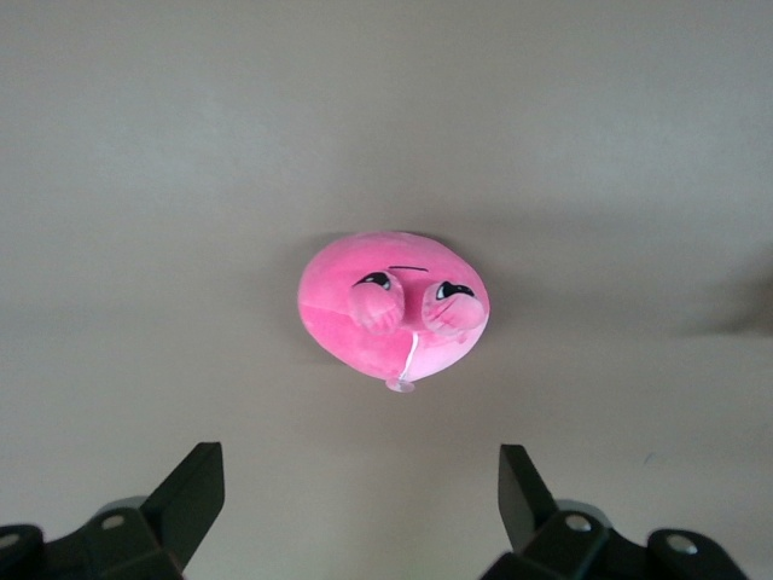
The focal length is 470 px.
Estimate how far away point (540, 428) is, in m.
0.601
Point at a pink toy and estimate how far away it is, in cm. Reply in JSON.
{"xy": [390, 301], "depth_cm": 35.4}
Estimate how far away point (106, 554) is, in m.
0.095
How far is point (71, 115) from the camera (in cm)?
49.0
